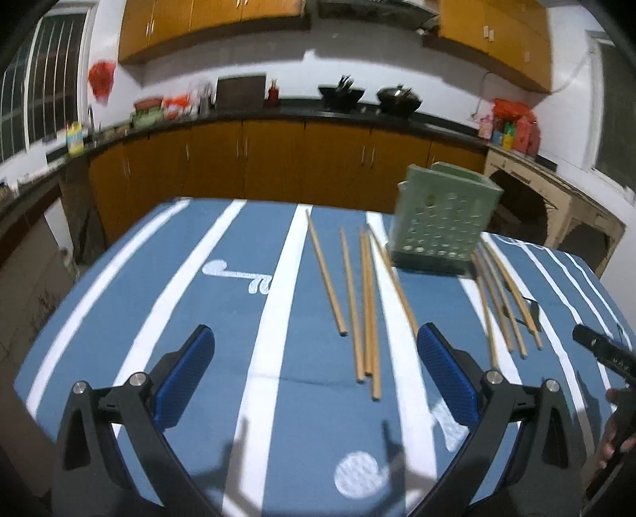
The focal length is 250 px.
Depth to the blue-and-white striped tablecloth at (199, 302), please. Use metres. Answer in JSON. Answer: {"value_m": 0.251}
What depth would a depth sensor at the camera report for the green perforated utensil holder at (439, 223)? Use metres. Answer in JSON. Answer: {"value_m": 0.285}
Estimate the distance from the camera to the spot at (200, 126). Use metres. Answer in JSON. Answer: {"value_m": 1.251}
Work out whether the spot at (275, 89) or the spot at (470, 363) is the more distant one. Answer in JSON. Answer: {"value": "spot at (275, 89)"}
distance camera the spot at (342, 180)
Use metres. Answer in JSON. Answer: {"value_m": 1.432}
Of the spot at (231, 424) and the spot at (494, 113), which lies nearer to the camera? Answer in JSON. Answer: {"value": "spot at (231, 424)"}
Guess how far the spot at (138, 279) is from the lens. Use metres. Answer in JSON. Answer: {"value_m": 0.266}
